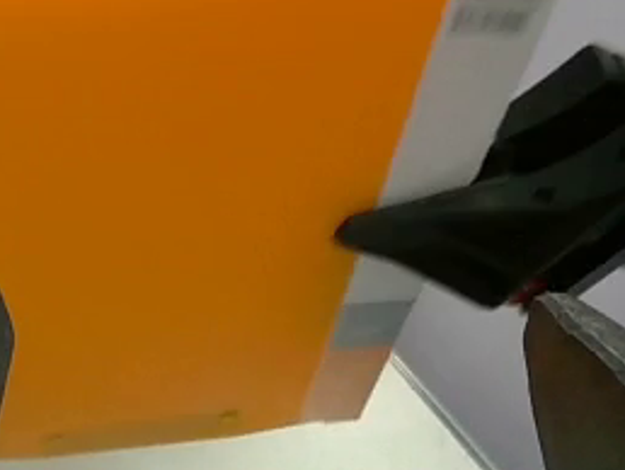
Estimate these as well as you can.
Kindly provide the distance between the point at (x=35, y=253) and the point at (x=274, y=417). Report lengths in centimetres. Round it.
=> Best guess: 19 cm.
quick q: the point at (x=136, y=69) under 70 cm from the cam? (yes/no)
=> yes
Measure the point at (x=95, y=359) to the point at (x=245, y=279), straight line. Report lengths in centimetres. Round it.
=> I'd say 8 cm.
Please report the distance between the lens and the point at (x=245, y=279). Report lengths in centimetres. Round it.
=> The depth is 39 cm.
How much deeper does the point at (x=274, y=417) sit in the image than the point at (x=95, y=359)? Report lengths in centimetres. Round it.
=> By about 8 cm.
